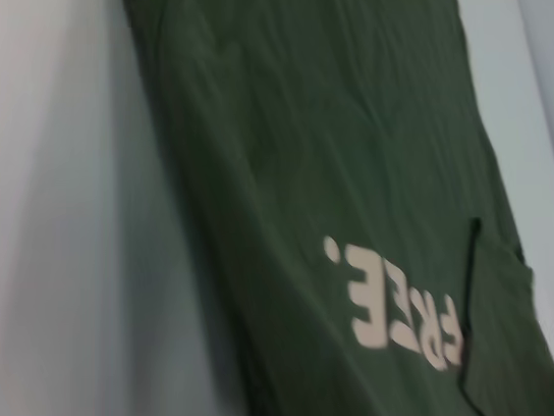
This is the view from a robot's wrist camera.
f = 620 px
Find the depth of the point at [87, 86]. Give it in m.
Roughly 0.214 m.
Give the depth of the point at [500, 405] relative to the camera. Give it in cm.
Roughly 45.3 cm.
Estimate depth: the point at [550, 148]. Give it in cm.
Roughly 98.3 cm.
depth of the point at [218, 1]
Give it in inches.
Roughly 11.5 in.
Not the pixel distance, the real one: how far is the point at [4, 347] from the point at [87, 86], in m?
Roughly 0.094 m.
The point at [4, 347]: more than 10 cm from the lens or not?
Yes.
